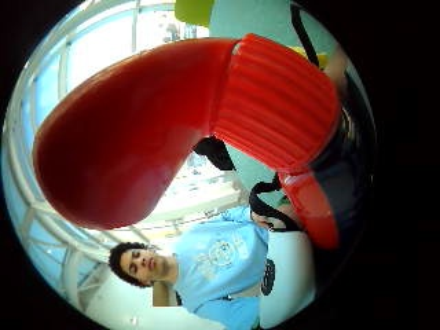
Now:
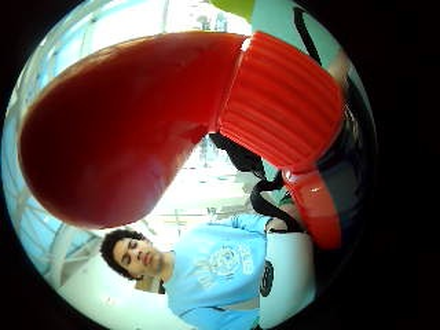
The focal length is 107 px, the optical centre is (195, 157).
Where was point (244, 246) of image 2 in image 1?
[236, 236]
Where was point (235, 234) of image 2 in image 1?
[227, 226]
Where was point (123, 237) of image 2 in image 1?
[126, 248]
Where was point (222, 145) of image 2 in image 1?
[201, 151]
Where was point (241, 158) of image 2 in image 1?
[220, 160]
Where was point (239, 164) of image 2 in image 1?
[220, 165]
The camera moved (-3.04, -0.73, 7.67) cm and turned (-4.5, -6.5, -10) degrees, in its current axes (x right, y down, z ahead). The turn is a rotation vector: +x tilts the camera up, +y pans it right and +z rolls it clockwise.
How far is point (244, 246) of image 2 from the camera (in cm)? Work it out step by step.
Match in image 1: (236, 236)
Lens distortion: too large to triangulate
Depth by eye ≈ 32.9 cm
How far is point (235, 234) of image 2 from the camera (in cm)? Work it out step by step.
Match in image 1: (227, 226)
Lens distortion: too large to triangulate
Depth by eye ≈ 39.7 cm
